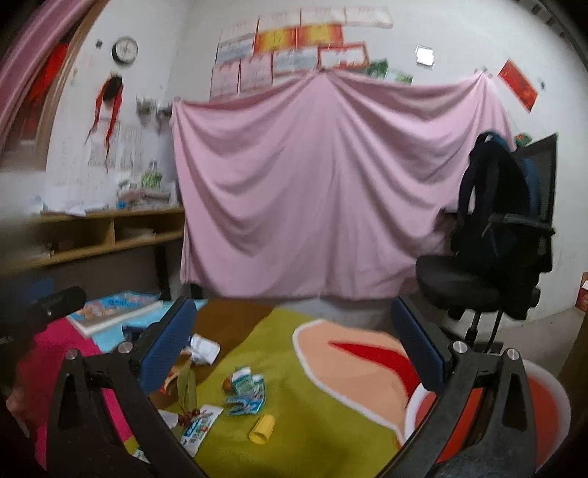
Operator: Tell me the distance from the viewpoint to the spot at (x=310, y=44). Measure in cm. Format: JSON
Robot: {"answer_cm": 94.0}
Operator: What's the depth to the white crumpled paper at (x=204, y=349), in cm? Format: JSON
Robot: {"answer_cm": 23.1}
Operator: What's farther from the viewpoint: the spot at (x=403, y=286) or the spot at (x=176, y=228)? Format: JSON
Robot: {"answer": "spot at (x=176, y=228)"}
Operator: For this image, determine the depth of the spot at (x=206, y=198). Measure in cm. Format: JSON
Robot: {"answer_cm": 109.4}
